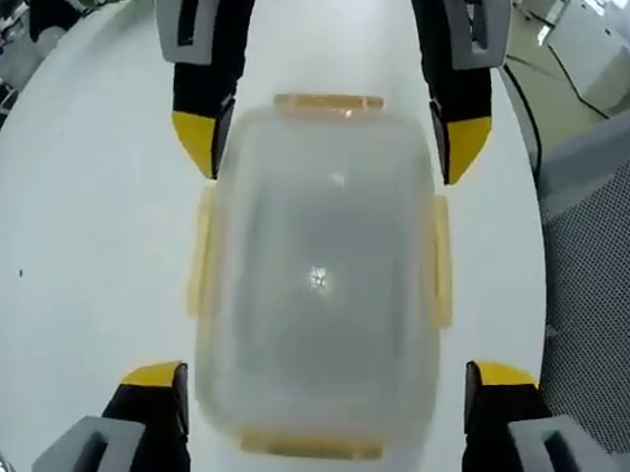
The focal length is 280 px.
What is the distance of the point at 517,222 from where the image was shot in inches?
7.40

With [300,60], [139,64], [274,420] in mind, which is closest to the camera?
[274,420]

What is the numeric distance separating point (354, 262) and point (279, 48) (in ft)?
0.81

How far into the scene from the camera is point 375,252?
18.8 cm

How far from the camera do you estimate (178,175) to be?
0.707ft

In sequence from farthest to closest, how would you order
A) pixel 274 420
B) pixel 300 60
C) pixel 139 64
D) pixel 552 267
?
pixel 139 64, pixel 300 60, pixel 552 267, pixel 274 420

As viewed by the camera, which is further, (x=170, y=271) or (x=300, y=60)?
(x=300, y=60)

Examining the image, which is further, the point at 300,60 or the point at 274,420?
the point at 300,60

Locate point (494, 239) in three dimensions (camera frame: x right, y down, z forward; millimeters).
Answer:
(142, 2, 185)

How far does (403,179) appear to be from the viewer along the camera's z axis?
0.665 feet

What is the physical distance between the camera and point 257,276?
18.8 centimetres

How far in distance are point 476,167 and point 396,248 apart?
0.11 metres

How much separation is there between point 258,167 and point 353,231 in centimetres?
9.0

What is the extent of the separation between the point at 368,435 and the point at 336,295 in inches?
4.17

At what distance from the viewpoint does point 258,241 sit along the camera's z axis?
19.5 cm

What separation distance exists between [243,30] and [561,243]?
29.9 centimetres

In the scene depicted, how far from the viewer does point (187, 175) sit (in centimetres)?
21.5

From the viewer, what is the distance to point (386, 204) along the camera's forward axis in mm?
198

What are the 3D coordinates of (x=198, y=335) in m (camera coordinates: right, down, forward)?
(-0.086, 0.071, 0.179)

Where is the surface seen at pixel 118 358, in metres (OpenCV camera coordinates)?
(-0.173, 0.104, 0.175)

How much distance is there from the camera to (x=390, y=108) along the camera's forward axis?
0.22 meters

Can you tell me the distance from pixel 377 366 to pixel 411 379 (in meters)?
0.03
